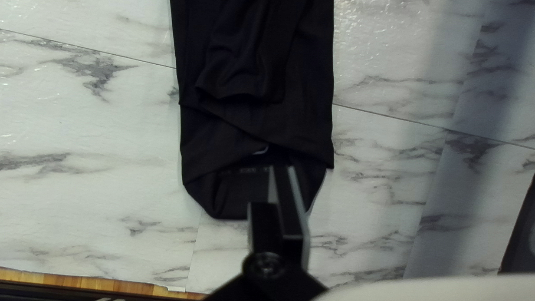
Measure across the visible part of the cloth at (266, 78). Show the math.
True size: about 18.6 cm
Edge pixels: (178, 78), (332, 78)
Size in pixels = 332 - 178 = 154 px
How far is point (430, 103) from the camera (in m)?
0.600
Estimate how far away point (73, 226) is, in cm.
55.1
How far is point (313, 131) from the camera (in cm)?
55.0
